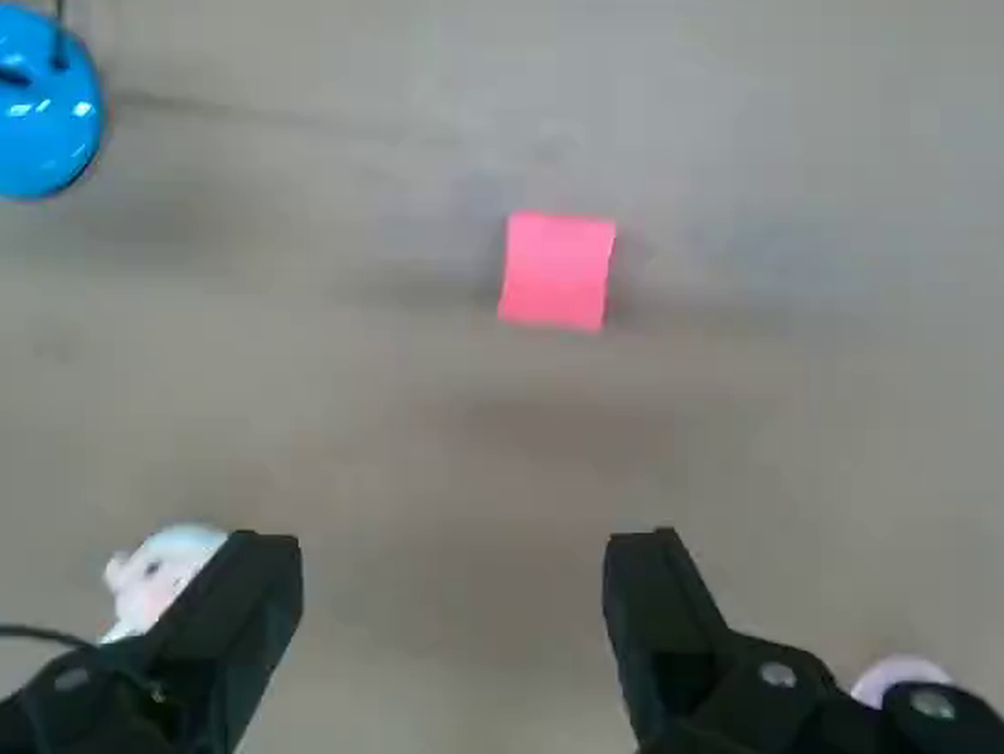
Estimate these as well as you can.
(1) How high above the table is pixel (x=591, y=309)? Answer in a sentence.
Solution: Its height is 12.1 centimetres.
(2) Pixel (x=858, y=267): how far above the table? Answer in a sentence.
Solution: Its height is 0.0 centimetres.
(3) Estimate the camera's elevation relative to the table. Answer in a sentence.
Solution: It's 52.9 centimetres up.
